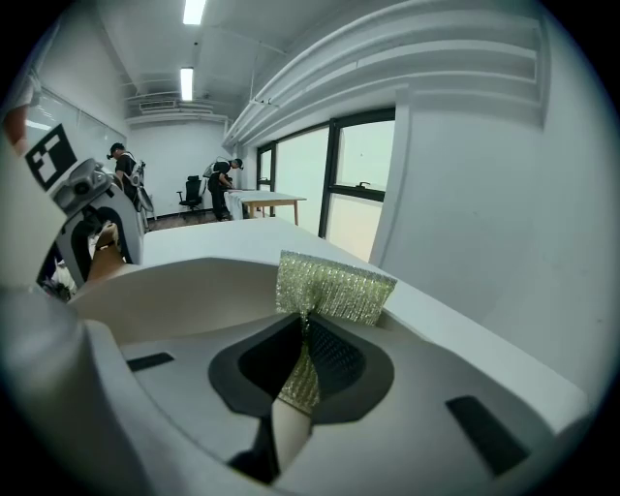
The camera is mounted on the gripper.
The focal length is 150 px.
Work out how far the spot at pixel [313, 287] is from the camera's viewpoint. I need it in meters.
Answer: 0.121 m
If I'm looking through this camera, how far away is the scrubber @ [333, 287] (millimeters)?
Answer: 118 mm
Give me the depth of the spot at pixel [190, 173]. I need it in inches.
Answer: 119.8 in
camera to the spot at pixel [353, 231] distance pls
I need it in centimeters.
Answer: 167.7 cm
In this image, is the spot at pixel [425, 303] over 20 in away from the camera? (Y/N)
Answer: N
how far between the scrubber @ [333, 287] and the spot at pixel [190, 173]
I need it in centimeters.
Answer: 470.4 cm
